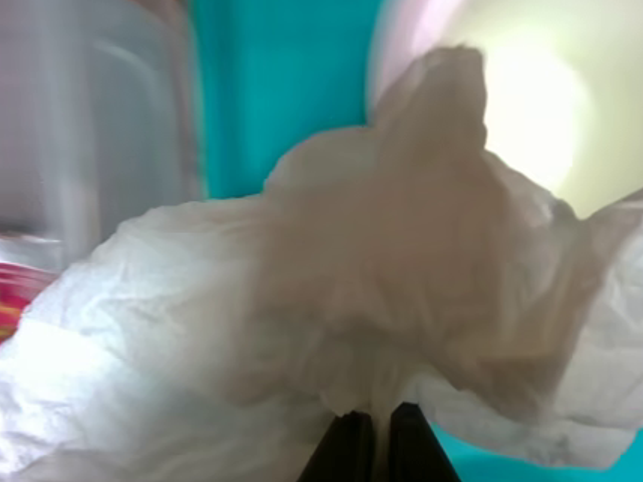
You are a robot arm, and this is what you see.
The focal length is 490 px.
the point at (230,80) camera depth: 0.211 metres
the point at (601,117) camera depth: 0.183 metres
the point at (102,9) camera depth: 0.213 metres
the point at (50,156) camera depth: 0.241 metres
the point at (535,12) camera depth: 0.181 metres
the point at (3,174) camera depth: 0.246 metres
